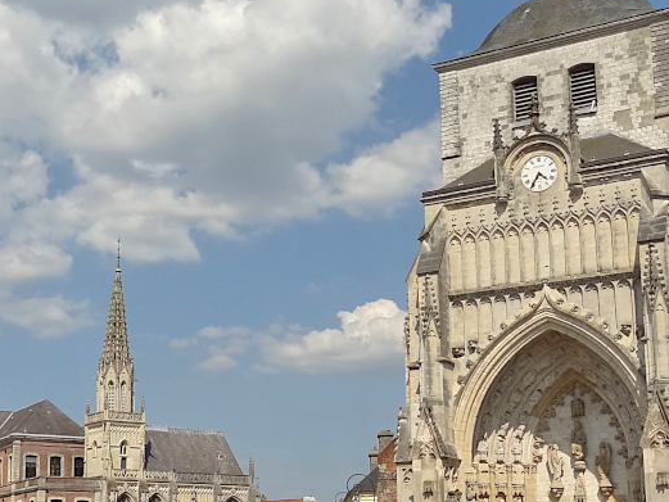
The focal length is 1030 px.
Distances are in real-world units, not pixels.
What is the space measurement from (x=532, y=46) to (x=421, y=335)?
10297mm

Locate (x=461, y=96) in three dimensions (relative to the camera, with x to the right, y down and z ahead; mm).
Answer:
(4131, -4990, 35110)

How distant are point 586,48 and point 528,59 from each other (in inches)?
72.4

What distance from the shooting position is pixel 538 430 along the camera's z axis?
3070cm

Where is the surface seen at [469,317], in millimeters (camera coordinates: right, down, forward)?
(3909, 1999, 30478)

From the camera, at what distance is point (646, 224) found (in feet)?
92.2

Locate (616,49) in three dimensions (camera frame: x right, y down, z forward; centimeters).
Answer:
(847, -599, 3270)

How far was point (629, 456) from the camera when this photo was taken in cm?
2871

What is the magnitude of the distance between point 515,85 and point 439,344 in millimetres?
9519

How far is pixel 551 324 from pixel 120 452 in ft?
176

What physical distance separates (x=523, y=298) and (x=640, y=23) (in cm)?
923

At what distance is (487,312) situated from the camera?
30231 mm

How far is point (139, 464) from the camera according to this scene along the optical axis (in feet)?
251

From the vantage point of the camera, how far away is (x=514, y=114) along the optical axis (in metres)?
34.1

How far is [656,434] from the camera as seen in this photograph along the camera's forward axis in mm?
26057

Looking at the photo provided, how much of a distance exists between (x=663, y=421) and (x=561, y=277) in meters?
5.10

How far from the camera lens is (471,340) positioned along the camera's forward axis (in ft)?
99.3

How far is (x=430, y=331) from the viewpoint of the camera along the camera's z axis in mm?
29945
